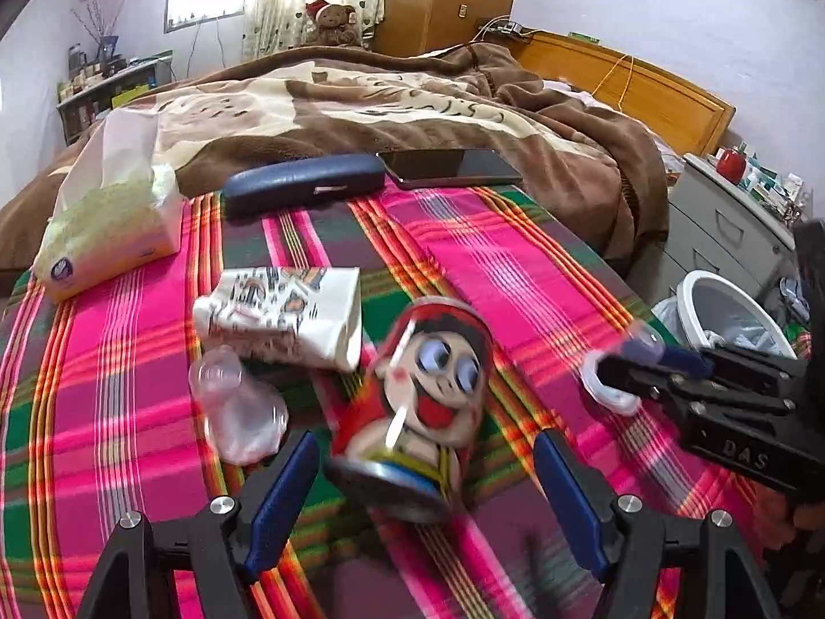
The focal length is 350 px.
- Looking at the can, how wide is it? A rough figure will do.
- 46 mm
- Which is further off, the brown blanket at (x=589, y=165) or the white trash bin?
- The brown blanket
- How far away does the can sit from the point where this was shot? A rough figure will do.
- 108 mm
